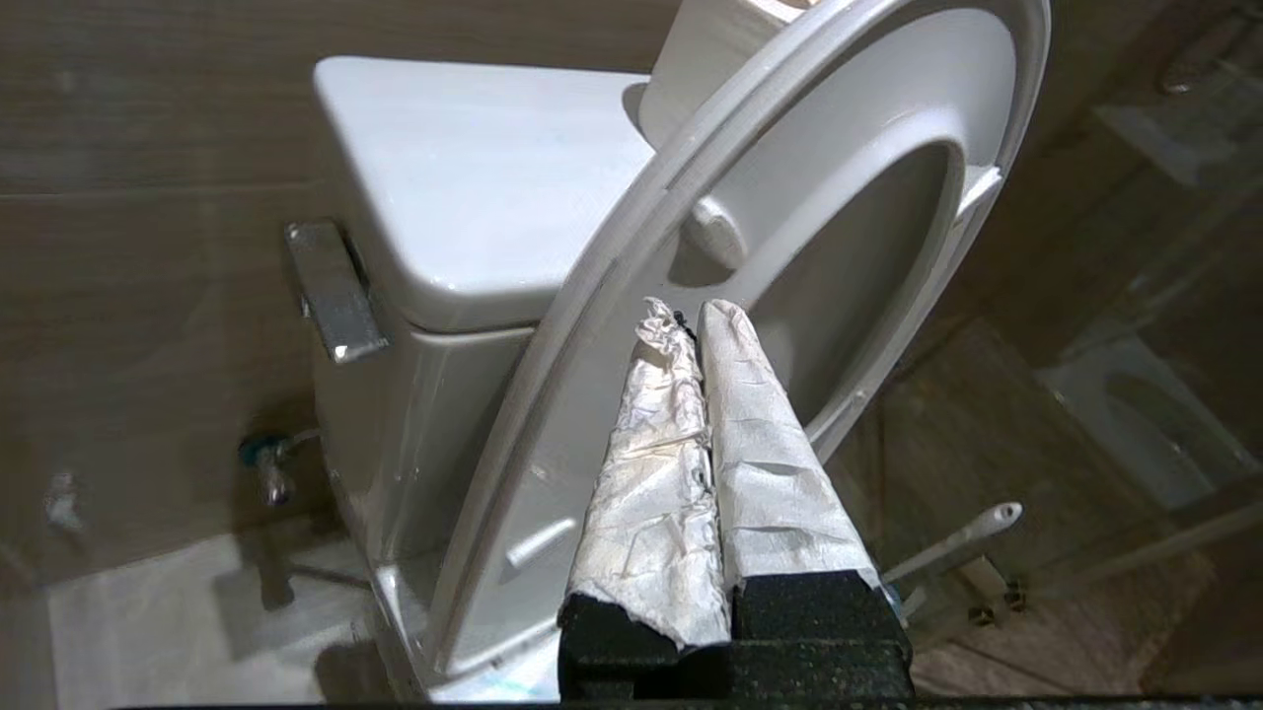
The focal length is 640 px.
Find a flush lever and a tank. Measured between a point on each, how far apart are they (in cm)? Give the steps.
Flush lever: at (332, 291), depth ≈ 29.4 cm
Tank: at (474, 186), depth ≈ 29.9 cm
Difference across the image ≈ 8.1 cm
Depth difference = 29.9 − 29.4 = 0.5 cm
Distance = √(difference across the image² + depth difference²) = √(8.1² + 0.5²) = 8.1 cm
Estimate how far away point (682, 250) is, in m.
0.253
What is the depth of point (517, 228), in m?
0.292
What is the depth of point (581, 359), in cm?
26.9
